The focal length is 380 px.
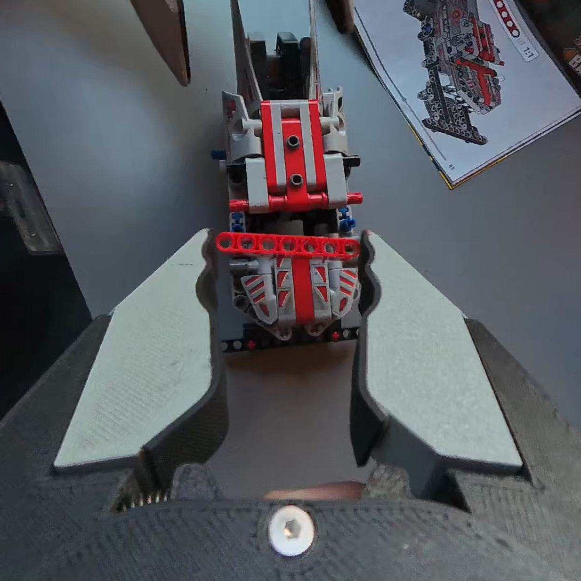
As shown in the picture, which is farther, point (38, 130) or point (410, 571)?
point (38, 130)

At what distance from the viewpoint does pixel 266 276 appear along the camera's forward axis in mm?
164

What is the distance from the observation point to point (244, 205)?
15.2 centimetres

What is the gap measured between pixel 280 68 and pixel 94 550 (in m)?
0.204

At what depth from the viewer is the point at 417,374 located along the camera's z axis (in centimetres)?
7.9

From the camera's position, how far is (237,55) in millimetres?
175

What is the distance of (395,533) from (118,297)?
213 mm

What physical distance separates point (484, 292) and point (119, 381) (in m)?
0.241

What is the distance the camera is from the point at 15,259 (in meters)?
0.263

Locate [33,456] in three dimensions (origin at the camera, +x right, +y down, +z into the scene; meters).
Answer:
(-0.042, 0.027, 0.064)

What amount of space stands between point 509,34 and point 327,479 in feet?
1.105

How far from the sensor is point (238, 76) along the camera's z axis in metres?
0.177

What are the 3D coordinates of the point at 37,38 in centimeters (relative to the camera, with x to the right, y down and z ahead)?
(-16.5, -16.5, 23.7)

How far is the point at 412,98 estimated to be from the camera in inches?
10.26

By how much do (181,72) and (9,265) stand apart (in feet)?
0.656

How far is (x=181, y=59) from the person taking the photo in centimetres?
14.0

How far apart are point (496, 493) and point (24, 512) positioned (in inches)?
2.76

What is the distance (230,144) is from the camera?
161mm

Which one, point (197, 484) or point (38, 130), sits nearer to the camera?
point (197, 484)

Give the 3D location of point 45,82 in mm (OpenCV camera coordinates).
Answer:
(-157, -135, 235)
